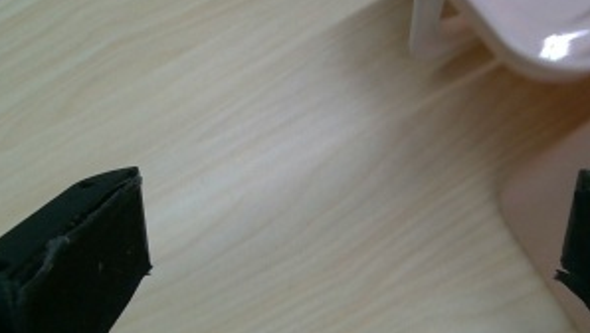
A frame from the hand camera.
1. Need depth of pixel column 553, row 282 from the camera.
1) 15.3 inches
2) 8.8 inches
2)
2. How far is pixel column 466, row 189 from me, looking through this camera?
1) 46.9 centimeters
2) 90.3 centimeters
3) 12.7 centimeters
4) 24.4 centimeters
4)
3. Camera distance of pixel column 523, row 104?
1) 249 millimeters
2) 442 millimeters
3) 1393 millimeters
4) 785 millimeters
1)
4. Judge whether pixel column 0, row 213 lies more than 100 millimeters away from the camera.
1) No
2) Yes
2)
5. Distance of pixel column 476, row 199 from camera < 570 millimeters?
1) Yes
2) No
1)
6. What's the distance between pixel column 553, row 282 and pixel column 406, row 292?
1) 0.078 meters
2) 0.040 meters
1)
